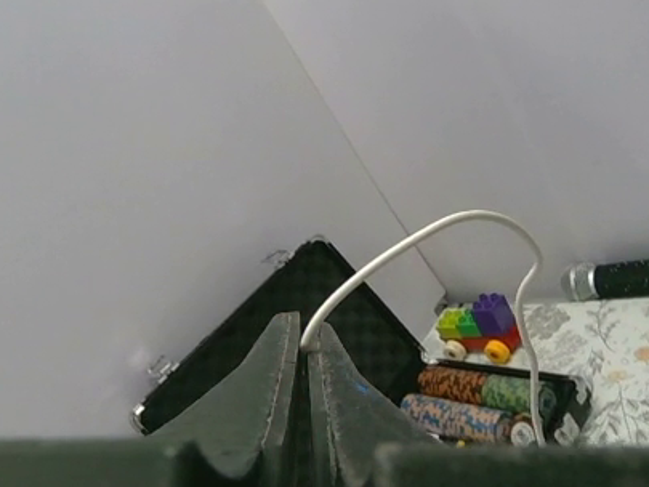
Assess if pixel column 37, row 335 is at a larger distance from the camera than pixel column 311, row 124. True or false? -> false
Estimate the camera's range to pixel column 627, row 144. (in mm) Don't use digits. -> six hundred fifty millimetres
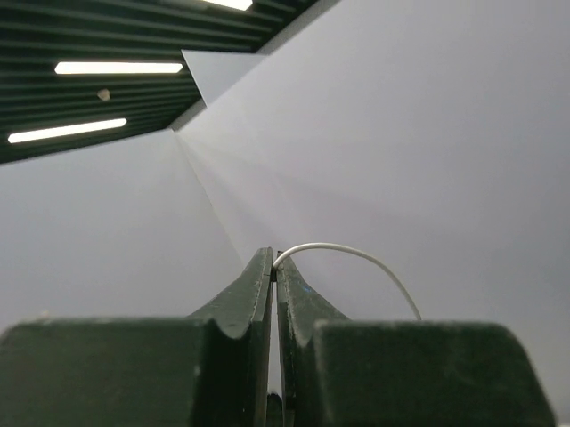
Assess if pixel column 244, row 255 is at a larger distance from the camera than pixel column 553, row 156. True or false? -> true
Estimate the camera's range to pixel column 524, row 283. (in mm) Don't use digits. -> six hundred seventy millimetres
